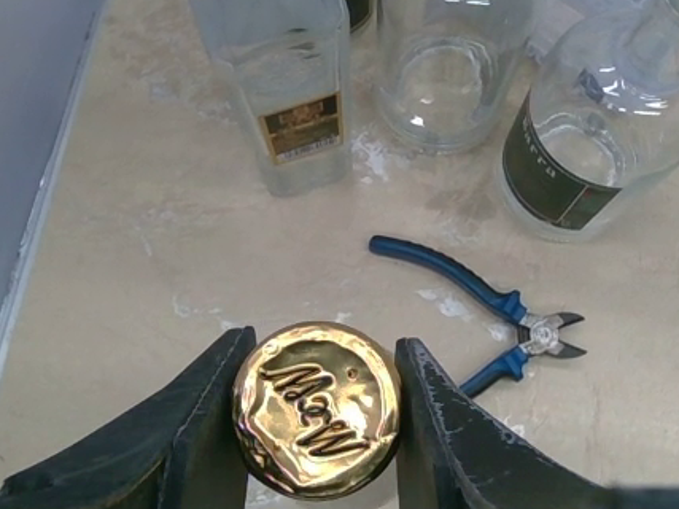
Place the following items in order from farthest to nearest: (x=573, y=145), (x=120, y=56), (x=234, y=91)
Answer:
1. (x=120, y=56)
2. (x=573, y=145)
3. (x=234, y=91)

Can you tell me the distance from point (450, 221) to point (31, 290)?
0.959ft

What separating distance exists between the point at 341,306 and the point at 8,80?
27.0 centimetres

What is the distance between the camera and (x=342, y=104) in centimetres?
37.1

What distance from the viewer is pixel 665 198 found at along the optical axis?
47.3 centimetres

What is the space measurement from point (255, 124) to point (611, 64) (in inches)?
7.16

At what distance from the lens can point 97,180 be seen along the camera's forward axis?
494 mm

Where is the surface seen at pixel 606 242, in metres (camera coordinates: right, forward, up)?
(0.185, 0.467, 0.008)

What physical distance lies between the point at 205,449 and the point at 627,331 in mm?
423

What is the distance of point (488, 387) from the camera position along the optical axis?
0.44 metres

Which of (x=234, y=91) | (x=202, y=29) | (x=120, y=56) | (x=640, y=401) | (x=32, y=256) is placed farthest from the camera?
(x=120, y=56)

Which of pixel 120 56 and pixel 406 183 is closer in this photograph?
pixel 406 183

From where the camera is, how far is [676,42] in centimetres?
28.5

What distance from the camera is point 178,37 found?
0.52m

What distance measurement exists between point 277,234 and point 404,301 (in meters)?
0.10

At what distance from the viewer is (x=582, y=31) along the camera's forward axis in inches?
13.21

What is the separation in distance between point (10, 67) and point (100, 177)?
93 mm

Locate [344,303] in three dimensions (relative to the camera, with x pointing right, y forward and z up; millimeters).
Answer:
(4, 464, -32)

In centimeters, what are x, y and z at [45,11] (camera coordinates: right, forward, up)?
(-21.1, 49.0, 17.4)

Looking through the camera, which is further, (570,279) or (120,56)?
(120,56)

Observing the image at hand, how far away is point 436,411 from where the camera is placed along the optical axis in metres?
0.10

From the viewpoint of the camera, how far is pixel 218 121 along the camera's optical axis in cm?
50.1

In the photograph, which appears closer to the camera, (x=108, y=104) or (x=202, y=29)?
(x=202, y=29)
